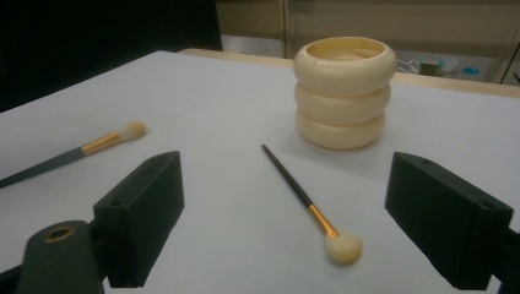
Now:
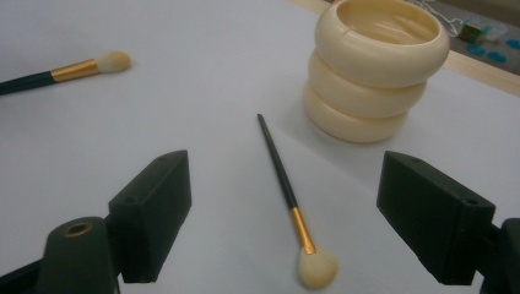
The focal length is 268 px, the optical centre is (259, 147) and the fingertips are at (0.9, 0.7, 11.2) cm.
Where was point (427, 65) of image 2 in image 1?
[384, 70]
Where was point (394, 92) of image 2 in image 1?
[366, 97]
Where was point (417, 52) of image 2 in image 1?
[373, 63]
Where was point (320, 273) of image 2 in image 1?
[348, 249]
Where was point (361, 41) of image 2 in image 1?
[329, 64]
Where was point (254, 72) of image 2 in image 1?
[251, 117]
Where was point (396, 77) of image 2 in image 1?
[364, 84]
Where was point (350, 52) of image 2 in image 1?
[323, 73]
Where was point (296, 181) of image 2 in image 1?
[307, 186]
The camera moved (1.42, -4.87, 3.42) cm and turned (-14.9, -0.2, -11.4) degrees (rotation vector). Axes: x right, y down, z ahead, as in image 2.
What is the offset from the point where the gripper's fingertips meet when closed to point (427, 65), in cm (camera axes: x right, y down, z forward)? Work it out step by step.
Same point in image 1: (384, 70)
Lens distortion: small
With the camera's turn undone = (384, 70) rotated by (14.9, 0.2, 11.4) degrees = (420, 18)
Disparity in y = 18 - 65 = -47 px
Pixels from centre = 18 - 147 = -129 px
Depth = (focal length × move down - pixels from centre × move ahead) / disparity = (268 × (-4.87) - (-129) × 3.42) / (-47) = (-1305.16 - (-441.18)) / (-47) = -863.98 / (-47) = 18.4 cm
Right of the camera = (x - centre x) × depth / focal length = (427 - 259) × 18.4 / 268 = 11.5 cm
Down from the camera = (y - centre y) × depth / focal length = (65 - 147) × 18.4 / 268 = -5.6 cm
Offset = (right, down, depth) - fingertips = (11.5, -5.6, 18.4) - (0.9, 0.7, 11.2) = (10.6, -6.3, 7.2) cm
Between the fingers? no
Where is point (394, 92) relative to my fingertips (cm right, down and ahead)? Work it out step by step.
Same point in image 1: (366, 97)
Lens distortion: small
With the camera's turn undone = (366, 97) rotated by (14.9, 0.2, 11.4) degrees = (391, 45)
Disparity in y = 45 - 92 = -47 px
Pixels from centre = 45 - 147 = -102 px
Depth = (focal length × move down - pixels from centre × move ahead) / disparity = (268 × (-4.87) - (-102) × 3.42) / (-47) = (-1305.16 - (-348.84)) / (-47) = -956.32 / (-47) = 20.3 cm
Right of the camera = (x - centre x) × depth / focal length = (394 - 259) × 20.3 / 268 = 10.2 cm
Down from the camera = (y - centre y) × depth / focal length = (92 - 147) × 20.3 / 268 = -4.2 cm
Offset = (right, down, depth) - fingertips = (10.2, -4.2, 20.3) - (0.9, 0.7, 11.2) = (9.3, -4.9, 9.1) cm
Between the fingers? no
